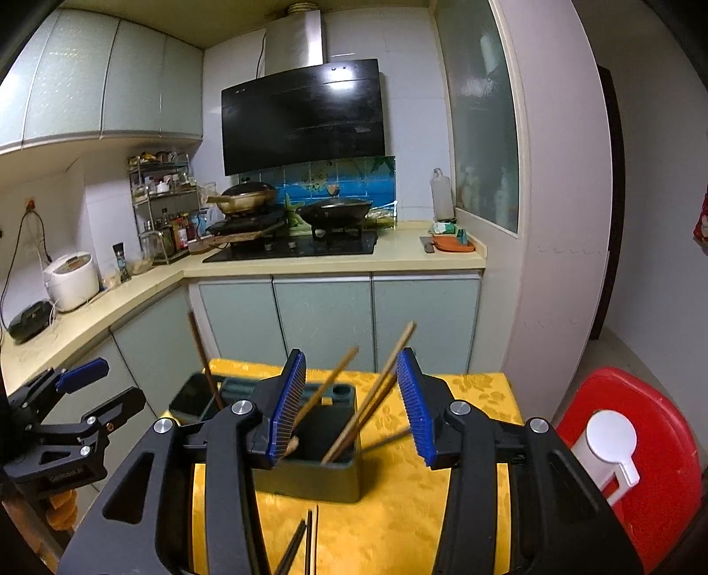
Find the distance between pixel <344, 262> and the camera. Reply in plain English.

It's 91.5 cm away.

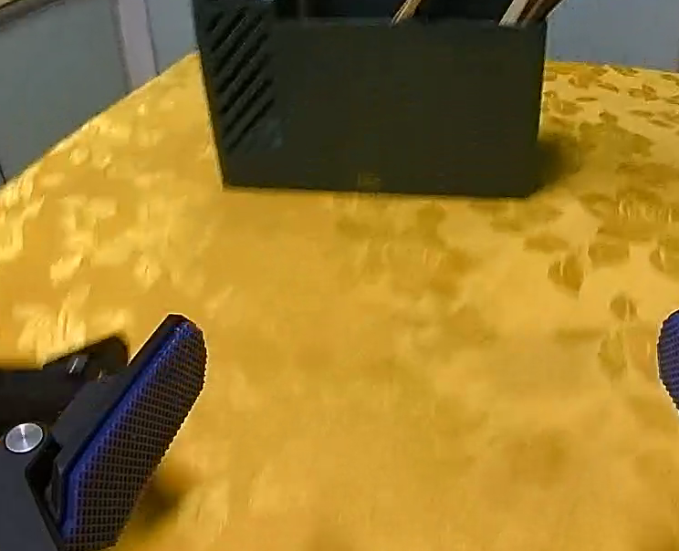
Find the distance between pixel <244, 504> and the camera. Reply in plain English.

It's 20.0 cm away.

